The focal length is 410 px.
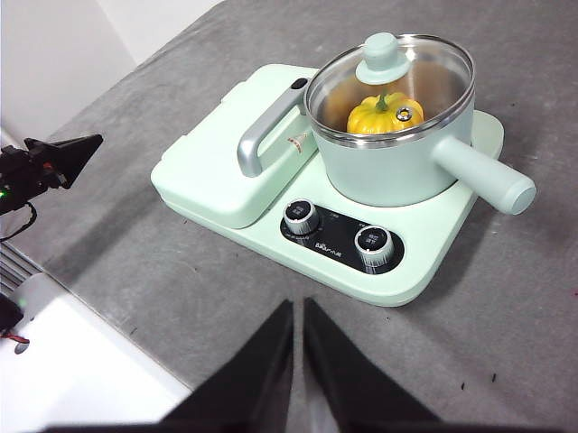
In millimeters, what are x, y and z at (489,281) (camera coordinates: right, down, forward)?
(181, 63, 383)

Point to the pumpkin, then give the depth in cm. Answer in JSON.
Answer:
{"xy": [384, 112], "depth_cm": 41.8}

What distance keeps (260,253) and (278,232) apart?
3.7 centimetres

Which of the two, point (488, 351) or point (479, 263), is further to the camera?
point (479, 263)

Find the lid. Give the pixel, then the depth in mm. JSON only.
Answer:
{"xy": [390, 63], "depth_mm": 360}

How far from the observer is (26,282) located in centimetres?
56.7

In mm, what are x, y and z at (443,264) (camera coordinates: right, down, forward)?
(147, 49, 407)

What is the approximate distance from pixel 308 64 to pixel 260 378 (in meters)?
0.717

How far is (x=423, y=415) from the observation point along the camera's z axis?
6.8cm

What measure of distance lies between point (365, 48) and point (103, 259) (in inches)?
16.96

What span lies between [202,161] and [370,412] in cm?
45.0

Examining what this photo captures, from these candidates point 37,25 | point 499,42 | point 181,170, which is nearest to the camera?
point 181,170

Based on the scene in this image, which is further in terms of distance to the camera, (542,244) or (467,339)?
(542,244)

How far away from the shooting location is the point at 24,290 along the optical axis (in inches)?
22.03

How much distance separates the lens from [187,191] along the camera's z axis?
1.521 ft

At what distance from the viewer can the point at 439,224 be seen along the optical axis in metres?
0.375

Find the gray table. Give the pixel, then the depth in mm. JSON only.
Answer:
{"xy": [136, 244], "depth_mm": 555}

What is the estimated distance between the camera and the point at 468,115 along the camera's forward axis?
35.5 centimetres

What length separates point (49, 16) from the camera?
4.246 ft

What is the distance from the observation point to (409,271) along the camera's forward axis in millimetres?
353
